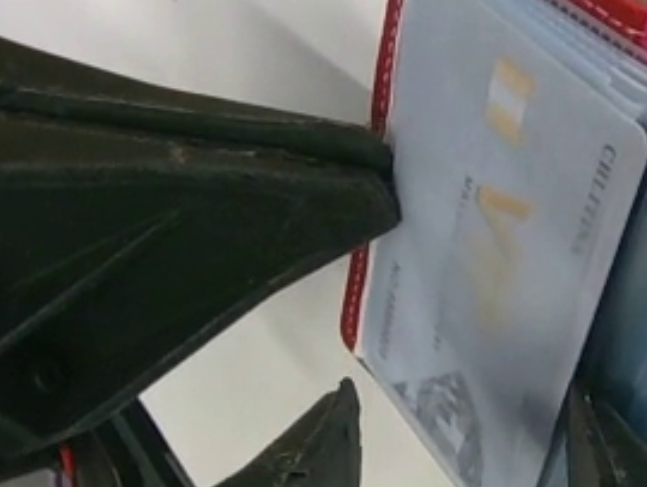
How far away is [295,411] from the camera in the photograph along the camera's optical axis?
0.256 meters

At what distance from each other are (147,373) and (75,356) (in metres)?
0.015

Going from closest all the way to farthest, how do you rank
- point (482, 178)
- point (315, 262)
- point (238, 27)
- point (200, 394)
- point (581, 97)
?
point (581, 97) < point (482, 178) < point (315, 262) < point (238, 27) < point (200, 394)

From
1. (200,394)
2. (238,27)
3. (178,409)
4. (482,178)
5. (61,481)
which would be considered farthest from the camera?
(61,481)

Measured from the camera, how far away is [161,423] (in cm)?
37.2

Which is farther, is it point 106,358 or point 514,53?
point 106,358

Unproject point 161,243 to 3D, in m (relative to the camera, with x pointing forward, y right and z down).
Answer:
(0.171, -0.027, 0.000)

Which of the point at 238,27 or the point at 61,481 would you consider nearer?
the point at 238,27

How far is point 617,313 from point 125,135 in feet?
0.277

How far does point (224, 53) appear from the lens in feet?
0.808

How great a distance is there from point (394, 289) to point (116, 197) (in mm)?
52

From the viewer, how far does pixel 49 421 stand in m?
0.183

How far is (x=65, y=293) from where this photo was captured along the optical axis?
0.556 feet

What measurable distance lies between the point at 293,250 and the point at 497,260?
4.1cm

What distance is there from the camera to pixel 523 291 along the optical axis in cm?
14.3

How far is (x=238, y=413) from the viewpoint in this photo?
29.4 centimetres

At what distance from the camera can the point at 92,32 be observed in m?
0.336

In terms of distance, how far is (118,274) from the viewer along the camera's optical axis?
0.175m

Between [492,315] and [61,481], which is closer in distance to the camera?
[492,315]

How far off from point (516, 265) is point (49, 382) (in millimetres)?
92

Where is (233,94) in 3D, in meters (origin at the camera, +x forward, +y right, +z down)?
(0.246, -0.021, -0.037)

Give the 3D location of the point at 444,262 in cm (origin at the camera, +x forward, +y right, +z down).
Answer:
(16.2, 2.1, 0.3)

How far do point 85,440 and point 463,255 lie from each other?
1.116 ft
